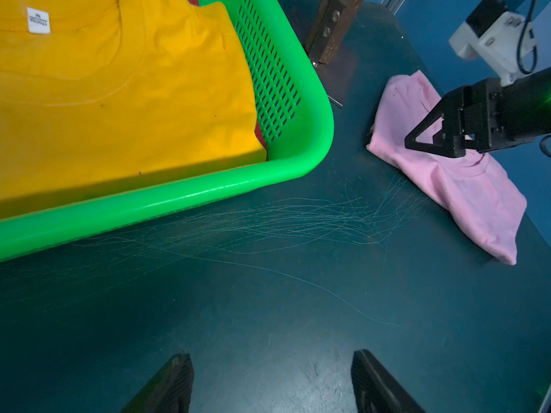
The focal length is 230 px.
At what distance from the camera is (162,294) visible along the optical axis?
0.190 metres

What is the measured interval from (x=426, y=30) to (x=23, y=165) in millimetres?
704

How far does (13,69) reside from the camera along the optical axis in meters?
0.180

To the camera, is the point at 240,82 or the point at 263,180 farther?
the point at 240,82

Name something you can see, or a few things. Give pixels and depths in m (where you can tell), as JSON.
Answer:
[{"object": "dark red t-shirt", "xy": [260, 134]}, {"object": "golden yellow t-shirt", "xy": [90, 89], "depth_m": 0.198}]

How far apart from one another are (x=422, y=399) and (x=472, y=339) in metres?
0.114

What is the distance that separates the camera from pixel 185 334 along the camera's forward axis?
18.6 cm

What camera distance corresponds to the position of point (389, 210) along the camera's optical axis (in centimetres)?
31.3

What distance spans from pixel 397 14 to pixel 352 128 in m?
0.387

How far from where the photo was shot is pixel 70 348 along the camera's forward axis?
0.524 ft

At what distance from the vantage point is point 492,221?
0.364 m

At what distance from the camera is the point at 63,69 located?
0.637ft

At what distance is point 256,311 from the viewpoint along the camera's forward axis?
211 millimetres

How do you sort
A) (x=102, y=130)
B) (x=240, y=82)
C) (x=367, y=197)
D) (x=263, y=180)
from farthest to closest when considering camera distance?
(x=367, y=197)
(x=240, y=82)
(x=102, y=130)
(x=263, y=180)

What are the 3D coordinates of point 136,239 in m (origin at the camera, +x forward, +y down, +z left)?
(0.197, 0.026, 0.119)

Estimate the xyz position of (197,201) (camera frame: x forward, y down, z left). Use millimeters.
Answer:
(139, -2, 47)

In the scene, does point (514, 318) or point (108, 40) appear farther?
point (514, 318)

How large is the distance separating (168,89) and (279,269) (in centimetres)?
19.6
